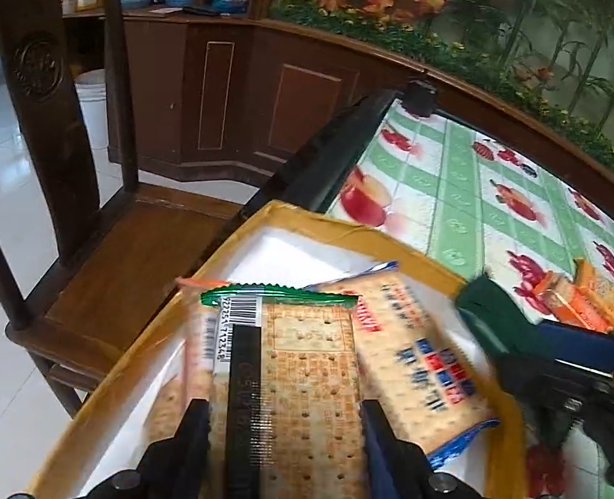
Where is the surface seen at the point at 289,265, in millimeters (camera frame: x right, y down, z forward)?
(-12, 11, 259)

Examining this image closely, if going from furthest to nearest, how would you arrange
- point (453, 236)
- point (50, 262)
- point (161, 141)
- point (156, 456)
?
point (161, 141)
point (50, 262)
point (453, 236)
point (156, 456)

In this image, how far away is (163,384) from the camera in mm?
154

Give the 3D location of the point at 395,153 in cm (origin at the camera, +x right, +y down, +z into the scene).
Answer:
(11.4, -12.7, 47.5)

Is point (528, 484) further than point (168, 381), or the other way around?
point (528, 484)

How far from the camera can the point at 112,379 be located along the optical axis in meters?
0.13

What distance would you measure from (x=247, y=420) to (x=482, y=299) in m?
0.12

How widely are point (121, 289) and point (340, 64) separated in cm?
110.6

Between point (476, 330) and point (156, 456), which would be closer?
point (156, 456)

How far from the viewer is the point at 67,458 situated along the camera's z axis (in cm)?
10.3

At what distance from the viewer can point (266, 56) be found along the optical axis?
4.300 feet

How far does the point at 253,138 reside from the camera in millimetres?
1545

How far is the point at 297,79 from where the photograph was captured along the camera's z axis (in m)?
1.34

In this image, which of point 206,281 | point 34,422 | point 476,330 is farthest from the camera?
point 34,422

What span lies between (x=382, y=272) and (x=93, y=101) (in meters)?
1.80

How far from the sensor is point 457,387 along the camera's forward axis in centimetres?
17.4

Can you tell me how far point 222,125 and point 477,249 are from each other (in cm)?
135.5

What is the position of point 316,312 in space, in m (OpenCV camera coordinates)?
(0.003, 0.022, 0.131)

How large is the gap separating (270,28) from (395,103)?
83.9cm

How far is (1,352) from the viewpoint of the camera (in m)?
0.82

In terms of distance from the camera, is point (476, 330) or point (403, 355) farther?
point (403, 355)

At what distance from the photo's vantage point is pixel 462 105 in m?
1.21

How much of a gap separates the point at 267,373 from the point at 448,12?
141.6 centimetres
